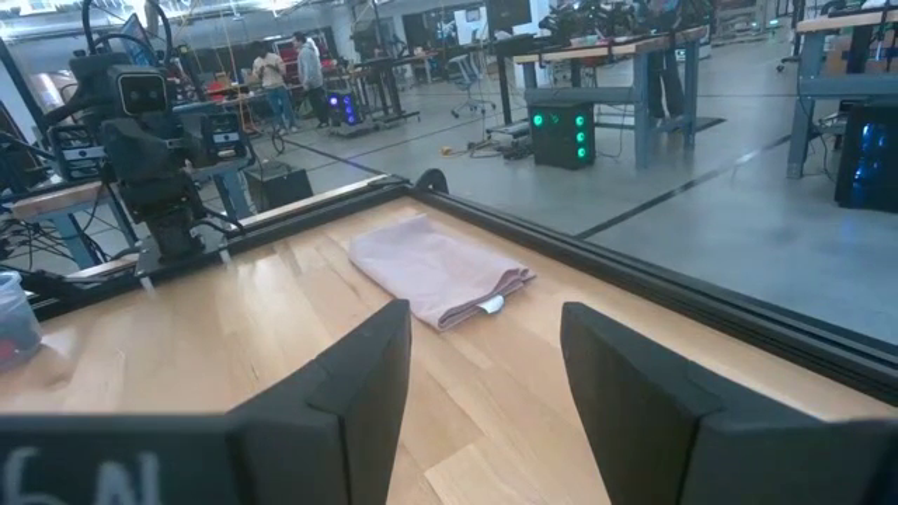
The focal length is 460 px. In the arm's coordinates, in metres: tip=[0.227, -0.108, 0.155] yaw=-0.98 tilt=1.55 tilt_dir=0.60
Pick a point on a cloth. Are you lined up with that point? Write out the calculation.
Cloth: pixel (438, 271)
Spot straight below the gripper: below the image
Error right in the image: about -0.050 m
Error up in the image: about 0.350 m
Image right, in the arm's axes = (cos(yaw), sin(yaw)) = (cos(-0.98), sin(-0.98)) = (0.557, -0.830)
Image up, in the arm's axes = (-sin(yaw), cos(yaw)) = (0.830, 0.557)
Move = error right * image right + error up * image up = -0.050 * (0.557, -0.830) + 0.350 * (0.830, 0.557) = (0.263, 0.236) m
Goal = tip + move = (0.227, -0.108) + (0.263, 0.236) = (0.490, 0.128) m
Distance to move = sqrt(0.263^2 + 0.236^2) = 0.353 m
Lined up (within 0.02 m)? 0.353 >= 0.02, so no
